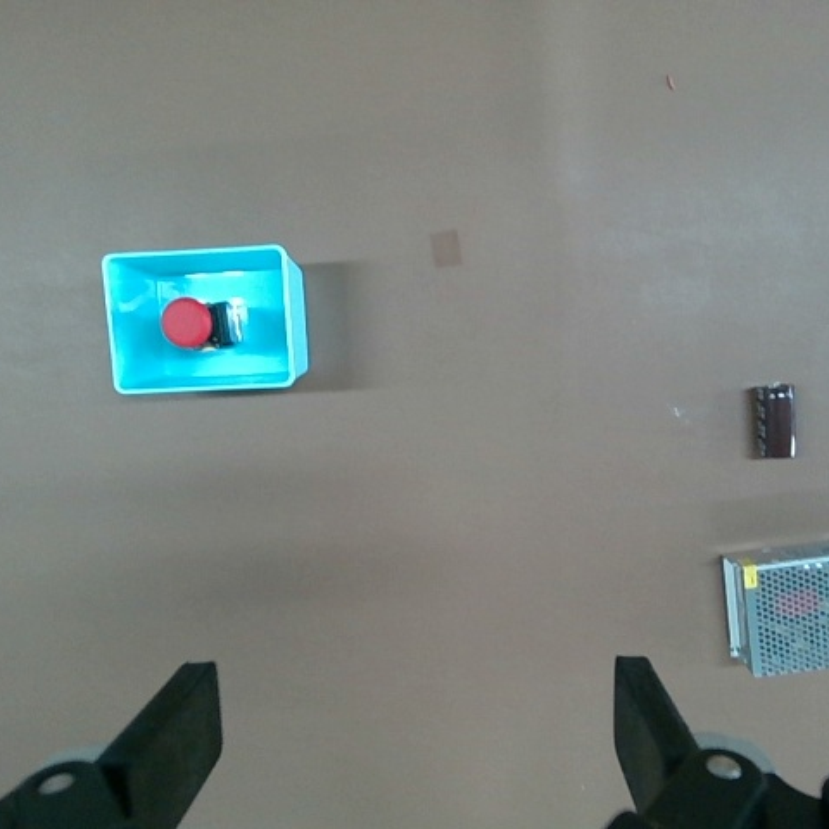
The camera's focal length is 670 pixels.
* **the red button - width:** 0.038 m
* **viewer distance to the red button:** 0.507 m
